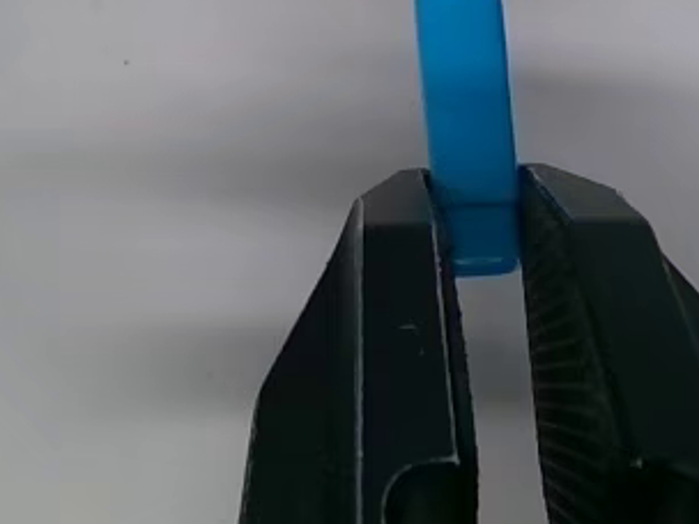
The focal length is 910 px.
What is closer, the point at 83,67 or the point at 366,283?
the point at 366,283

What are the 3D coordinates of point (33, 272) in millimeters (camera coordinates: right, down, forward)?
(-56, 2, 161)

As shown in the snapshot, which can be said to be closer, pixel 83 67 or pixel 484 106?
pixel 484 106

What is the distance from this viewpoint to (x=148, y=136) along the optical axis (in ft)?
0.572

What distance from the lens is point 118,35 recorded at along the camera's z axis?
0.178 metres

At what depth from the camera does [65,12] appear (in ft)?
0.578

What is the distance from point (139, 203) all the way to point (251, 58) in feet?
0.129

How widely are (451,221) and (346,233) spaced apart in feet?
0.062

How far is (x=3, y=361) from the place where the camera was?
0.156m

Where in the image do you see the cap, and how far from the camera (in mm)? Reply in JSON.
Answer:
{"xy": [465, 122], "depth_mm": 98}

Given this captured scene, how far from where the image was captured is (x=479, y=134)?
0.098 metres

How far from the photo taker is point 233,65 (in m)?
0.183

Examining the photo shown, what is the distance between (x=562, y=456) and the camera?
0.254ft

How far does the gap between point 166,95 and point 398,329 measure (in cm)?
12.1

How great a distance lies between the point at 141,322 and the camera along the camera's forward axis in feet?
0.539

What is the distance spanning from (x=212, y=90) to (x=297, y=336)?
0.118 metres

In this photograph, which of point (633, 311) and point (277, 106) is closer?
point (633, 311)

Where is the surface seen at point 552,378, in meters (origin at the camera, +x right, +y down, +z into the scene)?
(0.018, 0.010, 0.081)
